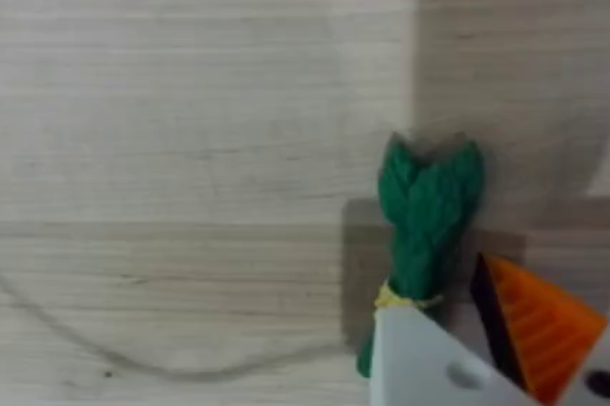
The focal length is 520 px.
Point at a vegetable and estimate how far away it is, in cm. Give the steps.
Pixel: (423, 232)
Endpoints: (427, 308), (431, 163)
Apparent size = √((431 − 427)² + (308 − 163)²) = 145 px
Physical size ≈ 5.0 cm
Distance from the camera = focal length × physical size ÷ apparent size = 520 × 5.0 ÷ 145 = 17.9 cm
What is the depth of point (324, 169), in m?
0.182
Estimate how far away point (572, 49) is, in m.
0.162
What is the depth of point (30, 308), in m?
0.215
